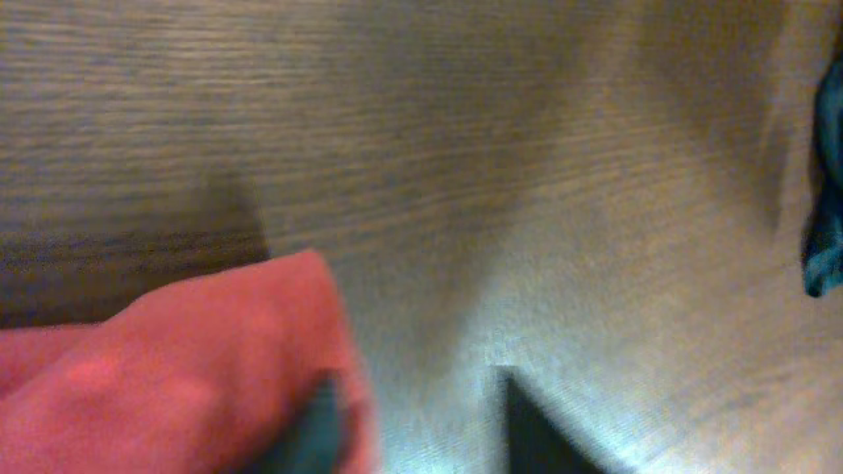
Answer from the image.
the dark teal fabric seen at (823, 248) forward distance from tips along the approach axis (cm)	22
the dark teal fabric seen at (823, 248) L/R of the gripper	right
